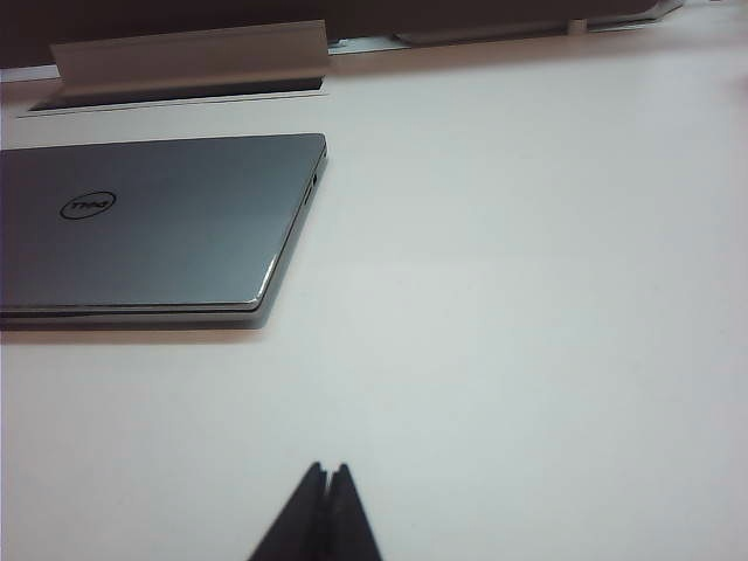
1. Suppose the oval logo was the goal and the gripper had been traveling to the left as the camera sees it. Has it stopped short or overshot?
Stopped short.
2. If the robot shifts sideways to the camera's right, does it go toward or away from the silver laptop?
Away from.
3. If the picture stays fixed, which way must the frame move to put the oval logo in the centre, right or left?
Left.
